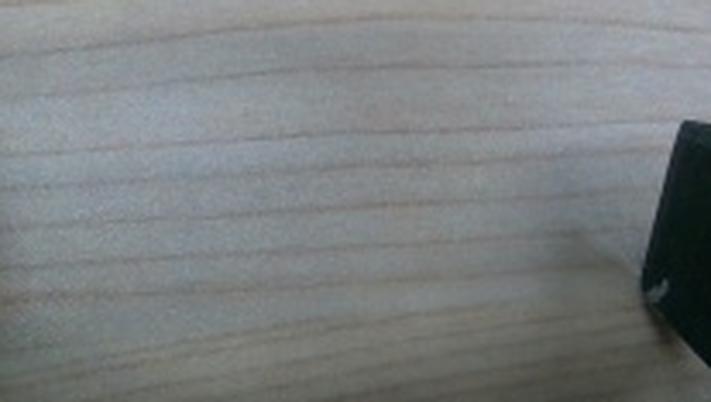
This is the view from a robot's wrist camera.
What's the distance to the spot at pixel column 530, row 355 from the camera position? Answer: Looks like 10.8 cm.
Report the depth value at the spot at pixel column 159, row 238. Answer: It's 10.3 cm away.
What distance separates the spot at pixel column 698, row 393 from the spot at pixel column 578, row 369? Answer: About 1.6 cm, straight-line.
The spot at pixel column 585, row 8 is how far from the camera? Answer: The spot at pixel column 585, row 8 sits about 12.7 cm away.
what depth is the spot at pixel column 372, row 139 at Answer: Maybe 11.4 cm.
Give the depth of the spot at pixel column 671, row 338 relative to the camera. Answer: 11.2 cm from the camera.
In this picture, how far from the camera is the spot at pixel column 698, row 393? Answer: It's about 11.1 cm away.
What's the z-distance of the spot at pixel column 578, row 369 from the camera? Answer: 10.9 cm or so.
